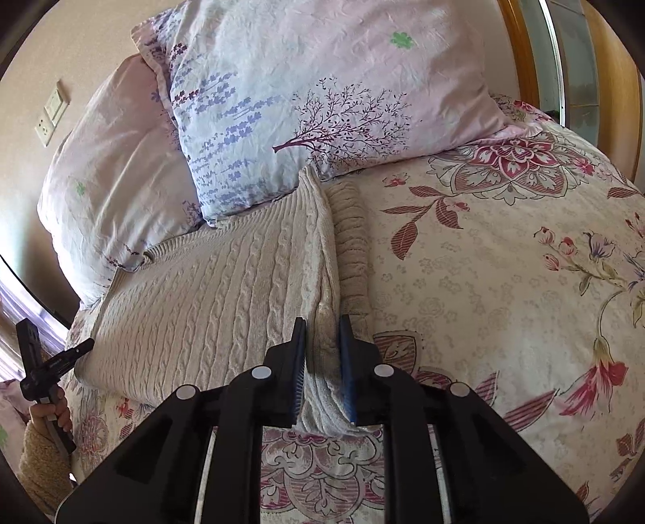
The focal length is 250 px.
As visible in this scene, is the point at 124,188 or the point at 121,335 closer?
the point at 121,335

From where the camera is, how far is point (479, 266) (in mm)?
135

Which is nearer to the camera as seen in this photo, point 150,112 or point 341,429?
point 341,429

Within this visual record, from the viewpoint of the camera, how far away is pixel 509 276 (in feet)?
0.394

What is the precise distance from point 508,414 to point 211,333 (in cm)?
19.3

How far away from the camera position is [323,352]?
11.3 cm

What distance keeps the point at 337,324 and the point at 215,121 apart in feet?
0.858

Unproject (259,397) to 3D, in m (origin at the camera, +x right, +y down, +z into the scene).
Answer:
(-0.020, 0.043, 0.068)

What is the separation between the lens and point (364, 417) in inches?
2.48

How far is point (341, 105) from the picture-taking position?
0.203m

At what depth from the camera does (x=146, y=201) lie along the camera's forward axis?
0.302 metres

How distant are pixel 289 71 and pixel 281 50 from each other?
0.099ft

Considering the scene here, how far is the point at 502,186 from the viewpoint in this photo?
17.1 centimetres

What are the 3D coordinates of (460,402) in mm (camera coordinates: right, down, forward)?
(42, 43, 58)

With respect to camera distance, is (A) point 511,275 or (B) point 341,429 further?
(A) point 511,275

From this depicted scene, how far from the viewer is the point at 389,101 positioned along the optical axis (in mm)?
192

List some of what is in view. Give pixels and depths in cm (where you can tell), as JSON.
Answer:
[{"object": "wall socket plate", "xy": [52, 113]}, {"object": "floral bedspread", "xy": [504, 282], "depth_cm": 11.9}, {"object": "sleeve", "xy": [350, 242], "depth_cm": 17.4}]

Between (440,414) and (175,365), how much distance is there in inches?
7.14
